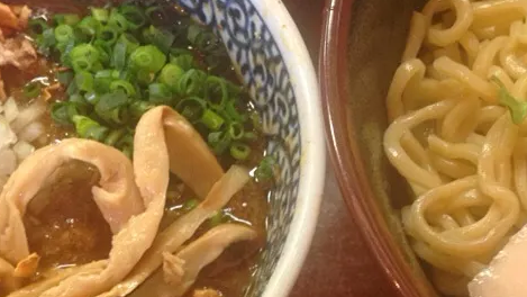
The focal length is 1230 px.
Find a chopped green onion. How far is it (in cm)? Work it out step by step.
Position in the image: (144, 75)
Endpoints: (29, 28), (256, 116)
Size in the image = sqrt((256 - 29)^2 + (116 - 28)^2) = 243 px
Actual size ≈ 5.6 cm
Distance = focal length * actual size / size in the image = 1230 * 5.6 / 243 = 28.3 cm
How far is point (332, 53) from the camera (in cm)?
24.4
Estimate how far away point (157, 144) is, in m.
0.265
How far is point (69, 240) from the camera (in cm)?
27.0
